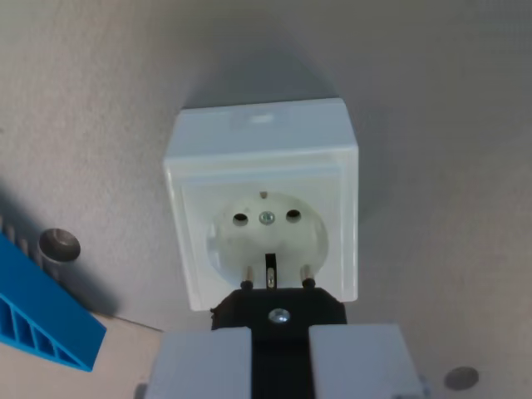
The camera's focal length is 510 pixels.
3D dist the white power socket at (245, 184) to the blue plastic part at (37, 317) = 11.4 cm
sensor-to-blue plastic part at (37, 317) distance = 20.7 cm
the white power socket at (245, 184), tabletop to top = 5.0 cm
